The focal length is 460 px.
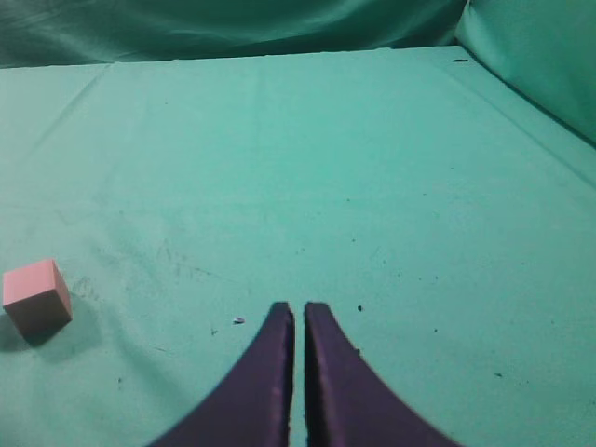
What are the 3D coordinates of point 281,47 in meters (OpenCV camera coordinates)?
(-0.028, -0.241, 0.692)

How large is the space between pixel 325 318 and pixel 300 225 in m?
0.262

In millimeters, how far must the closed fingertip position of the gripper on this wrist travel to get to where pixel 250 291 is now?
199

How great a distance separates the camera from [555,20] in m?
0.460

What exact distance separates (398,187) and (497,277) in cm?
11.9

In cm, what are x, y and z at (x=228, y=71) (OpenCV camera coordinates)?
(-9.9, -18.8, 63.7)

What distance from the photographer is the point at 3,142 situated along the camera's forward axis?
1.671 feet

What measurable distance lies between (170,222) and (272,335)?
0.996ft

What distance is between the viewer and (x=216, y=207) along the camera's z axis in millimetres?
393

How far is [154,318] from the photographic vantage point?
0.988 ft

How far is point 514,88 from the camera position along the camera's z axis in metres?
0.533

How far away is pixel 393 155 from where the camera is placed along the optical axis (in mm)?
439

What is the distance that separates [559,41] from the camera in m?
0.456

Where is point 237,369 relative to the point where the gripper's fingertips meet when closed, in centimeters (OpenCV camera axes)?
(-1.0, 0.4, -3.9)

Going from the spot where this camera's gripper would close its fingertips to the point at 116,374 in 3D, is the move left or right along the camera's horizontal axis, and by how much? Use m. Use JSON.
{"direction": "left", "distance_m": 0.106}

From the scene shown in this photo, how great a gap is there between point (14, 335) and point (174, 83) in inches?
15.90

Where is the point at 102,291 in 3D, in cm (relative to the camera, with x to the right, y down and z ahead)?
(-13.9, 5.9, 32.3)

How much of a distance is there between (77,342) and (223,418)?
0.262 meters

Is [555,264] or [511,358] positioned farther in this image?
[555,264]

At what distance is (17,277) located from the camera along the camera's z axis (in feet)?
0.965

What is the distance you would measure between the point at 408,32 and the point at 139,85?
39.1 centimetres

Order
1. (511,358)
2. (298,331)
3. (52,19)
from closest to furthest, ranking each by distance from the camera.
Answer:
1. (298,331)
2. (511,358)
3. (52,19)

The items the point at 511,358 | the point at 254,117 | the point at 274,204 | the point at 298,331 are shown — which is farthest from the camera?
the point at 254,117

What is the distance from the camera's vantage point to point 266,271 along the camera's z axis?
32.9 cm

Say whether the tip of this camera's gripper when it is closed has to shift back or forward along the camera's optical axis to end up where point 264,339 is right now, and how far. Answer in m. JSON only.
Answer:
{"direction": "back", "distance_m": 0.028}

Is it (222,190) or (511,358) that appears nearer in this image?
(511,358)

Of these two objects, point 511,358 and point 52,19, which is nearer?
point 511,358
